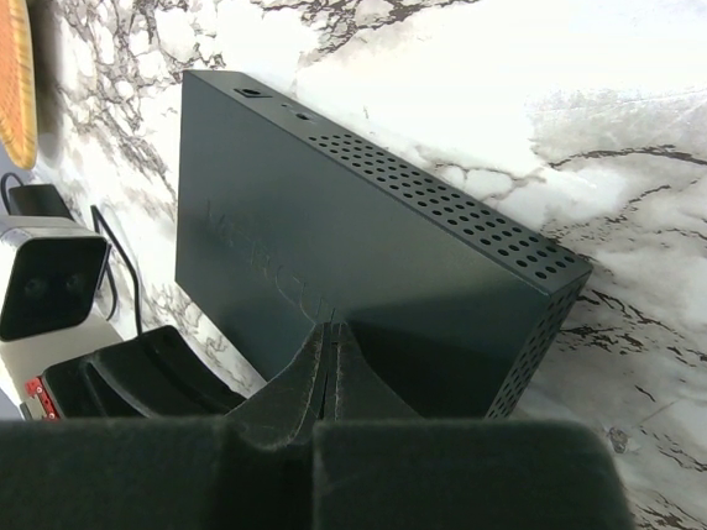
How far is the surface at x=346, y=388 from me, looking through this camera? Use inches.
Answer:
I'd say 3.7 inches.
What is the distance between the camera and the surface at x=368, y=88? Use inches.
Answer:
Maybe 6.1 inches.
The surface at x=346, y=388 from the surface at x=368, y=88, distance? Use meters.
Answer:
I get 0.100 meters.
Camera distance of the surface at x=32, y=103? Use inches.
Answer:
The camera is 14.4 inches from the surface at x=32, y=103.
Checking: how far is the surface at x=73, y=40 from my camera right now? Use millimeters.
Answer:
330 millimeters.
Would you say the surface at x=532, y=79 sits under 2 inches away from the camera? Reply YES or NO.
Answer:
NO.
